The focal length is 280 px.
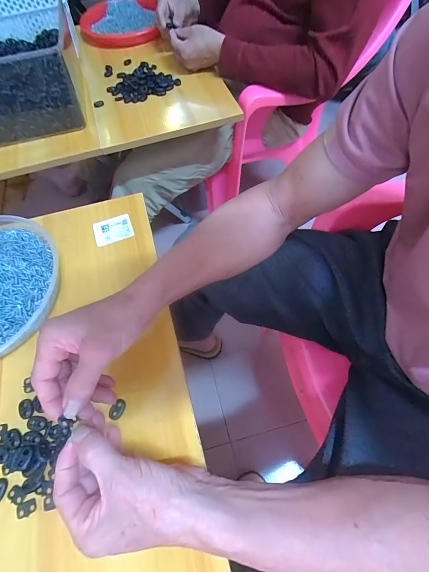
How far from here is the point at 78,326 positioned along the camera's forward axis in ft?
0.802

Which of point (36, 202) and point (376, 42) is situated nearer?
point (376, 42)

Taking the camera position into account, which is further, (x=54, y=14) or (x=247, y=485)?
(x=54, y=14)

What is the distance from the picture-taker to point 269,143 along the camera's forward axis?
75.2cm

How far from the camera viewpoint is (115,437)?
275mm

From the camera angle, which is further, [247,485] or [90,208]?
[90,208]

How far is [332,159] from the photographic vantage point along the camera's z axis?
0.286 meters

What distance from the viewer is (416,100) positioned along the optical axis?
220mm

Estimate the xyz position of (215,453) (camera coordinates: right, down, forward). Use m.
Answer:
(0.003, 0.429, 0.723)

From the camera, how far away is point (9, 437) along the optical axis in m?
0.304

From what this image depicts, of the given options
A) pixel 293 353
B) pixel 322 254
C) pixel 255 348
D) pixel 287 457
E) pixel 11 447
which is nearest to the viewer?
pixel 11 447

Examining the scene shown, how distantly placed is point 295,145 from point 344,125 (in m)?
0.641

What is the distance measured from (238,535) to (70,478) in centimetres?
14.2

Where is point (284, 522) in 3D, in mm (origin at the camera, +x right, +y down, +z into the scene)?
(53, 182, 220)

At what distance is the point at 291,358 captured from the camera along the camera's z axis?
535 mm

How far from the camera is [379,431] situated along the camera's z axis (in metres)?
0.348

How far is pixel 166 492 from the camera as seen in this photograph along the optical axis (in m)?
0.210

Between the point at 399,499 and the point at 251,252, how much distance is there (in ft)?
0.909

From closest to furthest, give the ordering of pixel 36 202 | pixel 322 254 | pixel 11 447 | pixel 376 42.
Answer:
pixel 11 447
pixel 322 254
pixel 376 42
pixel 36 202

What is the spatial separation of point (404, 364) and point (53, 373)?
0.390 m

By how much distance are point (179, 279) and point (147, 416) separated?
165 mm

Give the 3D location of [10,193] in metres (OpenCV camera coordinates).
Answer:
(-0.804, -0.366, 1.066)

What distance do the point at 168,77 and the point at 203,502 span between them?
783mm
